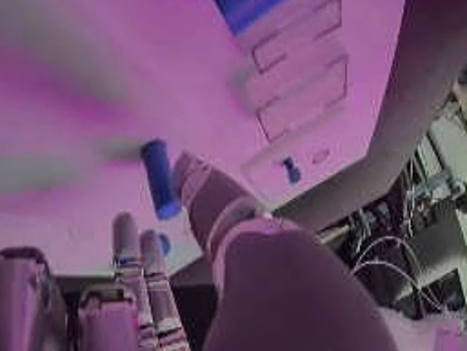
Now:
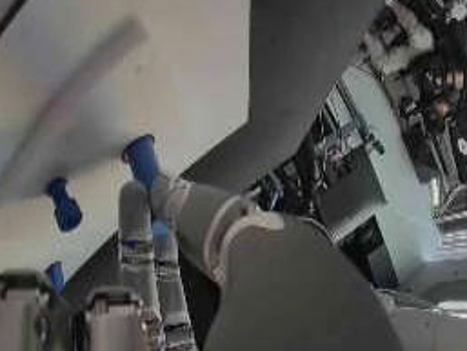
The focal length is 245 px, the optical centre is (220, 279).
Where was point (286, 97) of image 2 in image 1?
[389, 144]
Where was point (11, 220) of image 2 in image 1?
[258, 171]
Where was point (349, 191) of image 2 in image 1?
[434, 241]
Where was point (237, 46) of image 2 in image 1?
[372, 115]
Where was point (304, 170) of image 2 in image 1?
[395, 213]
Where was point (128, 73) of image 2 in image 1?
[332, 121]
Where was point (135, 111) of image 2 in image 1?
[326, 138]
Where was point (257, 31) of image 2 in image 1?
[381, 109]
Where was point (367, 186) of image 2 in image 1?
[452, 238]
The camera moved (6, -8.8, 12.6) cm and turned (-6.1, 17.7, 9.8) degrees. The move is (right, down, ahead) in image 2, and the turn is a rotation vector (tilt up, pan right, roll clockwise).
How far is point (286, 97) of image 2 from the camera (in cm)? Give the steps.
Same point in image 1: (389, 144)
Lens distortion: too large to triangulate
Depth ~ 23.0 cm
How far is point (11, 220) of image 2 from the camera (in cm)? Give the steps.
Same point in image 1: (258, 171)
Lens distortion: too large to triangulate
Depth ~ 10.1 cm
